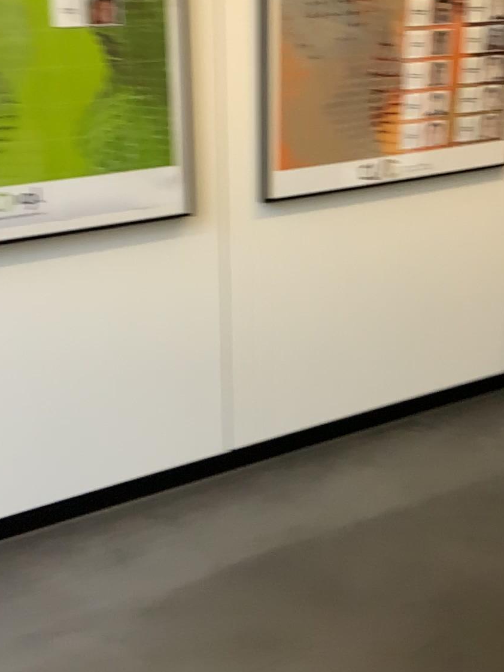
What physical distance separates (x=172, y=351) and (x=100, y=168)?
59cm

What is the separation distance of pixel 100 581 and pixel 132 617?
6.6 inches

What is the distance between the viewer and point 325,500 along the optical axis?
283 centimetres

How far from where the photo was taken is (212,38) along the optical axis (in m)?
2.43

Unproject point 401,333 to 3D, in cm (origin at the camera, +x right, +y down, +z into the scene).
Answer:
(49, -1, 310)

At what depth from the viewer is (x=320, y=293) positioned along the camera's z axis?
2.88 meters

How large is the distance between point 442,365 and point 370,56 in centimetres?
111

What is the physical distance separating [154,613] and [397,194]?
1.40 meters

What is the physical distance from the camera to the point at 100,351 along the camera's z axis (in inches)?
102

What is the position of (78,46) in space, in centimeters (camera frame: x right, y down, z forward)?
(-41, -68, 224)

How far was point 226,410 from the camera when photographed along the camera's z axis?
2.87m

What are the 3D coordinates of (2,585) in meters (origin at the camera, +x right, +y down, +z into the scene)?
(-0.63, 0.63, 2.47)

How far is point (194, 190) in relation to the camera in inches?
101

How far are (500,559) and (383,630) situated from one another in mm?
437

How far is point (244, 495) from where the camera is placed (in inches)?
112

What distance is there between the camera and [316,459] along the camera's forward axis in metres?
3.02

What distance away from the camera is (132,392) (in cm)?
269
